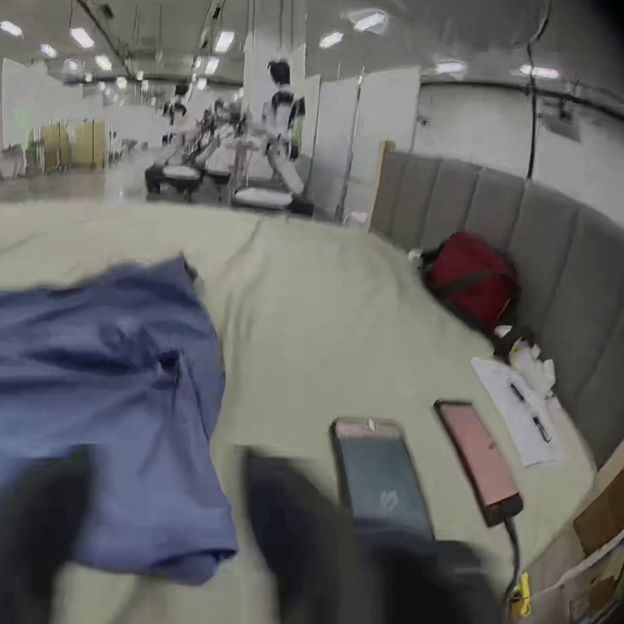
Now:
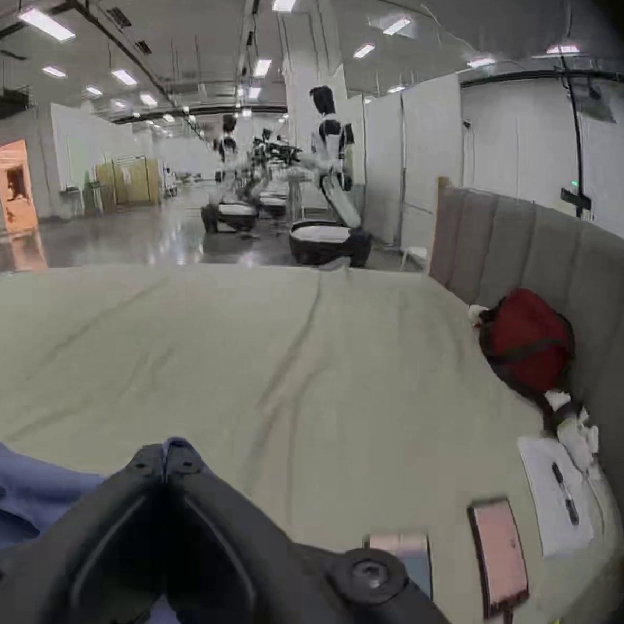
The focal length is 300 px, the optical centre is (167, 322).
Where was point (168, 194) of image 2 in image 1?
[112, 158]
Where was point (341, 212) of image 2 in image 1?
[285, 178]
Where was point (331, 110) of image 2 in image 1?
[286, 82]
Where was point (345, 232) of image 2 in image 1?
[288, 196]
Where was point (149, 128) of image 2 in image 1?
[101, 92]
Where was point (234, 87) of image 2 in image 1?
[192, 58]
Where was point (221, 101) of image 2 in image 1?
[178, 70]
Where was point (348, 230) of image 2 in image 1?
[290, 195]
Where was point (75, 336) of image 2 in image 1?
[6, 252]
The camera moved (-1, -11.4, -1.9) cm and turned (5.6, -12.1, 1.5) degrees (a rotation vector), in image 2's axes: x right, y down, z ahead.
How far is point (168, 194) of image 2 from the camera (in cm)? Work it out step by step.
In image 1: (112, 158)
Lens distortion: too large to triangulate
Depth by eye ≈ 715.7 cm
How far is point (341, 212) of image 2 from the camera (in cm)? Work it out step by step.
In image 1: (285, 178)
Lens distortion: too large to triangulate
Depth by eye ≈ 211.2 cm
